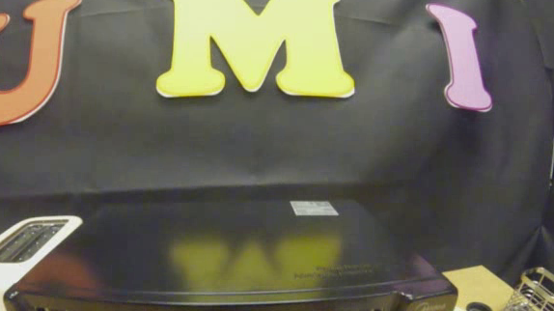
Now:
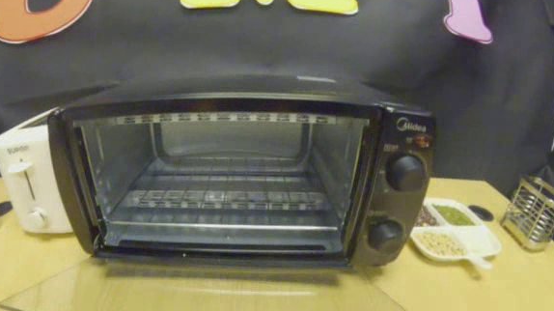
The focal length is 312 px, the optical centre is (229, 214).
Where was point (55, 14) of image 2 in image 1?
[20, 96]
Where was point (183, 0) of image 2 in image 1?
[160, 86]
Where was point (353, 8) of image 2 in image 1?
[349, 89]
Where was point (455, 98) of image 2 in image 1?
[453, 179]
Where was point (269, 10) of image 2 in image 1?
[257, 97]
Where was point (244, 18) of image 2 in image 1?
[228, 109]
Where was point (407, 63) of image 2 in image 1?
[406, 149]
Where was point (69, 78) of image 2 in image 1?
[36, 177]
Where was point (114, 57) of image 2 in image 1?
[84, 156]
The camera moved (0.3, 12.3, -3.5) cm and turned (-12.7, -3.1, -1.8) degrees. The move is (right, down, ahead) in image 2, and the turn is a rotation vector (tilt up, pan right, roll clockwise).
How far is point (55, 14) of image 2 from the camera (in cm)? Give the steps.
Same point in image 1: (20, 96)
Lens distortion: too large to triangulate
Estimated depth ≈ 43.8 cm
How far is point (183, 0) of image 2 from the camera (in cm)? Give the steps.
Same point in image 1: (160, 86)
Lens distortion: too large to triangulate
Estimated depth ≈ 45.9 cm
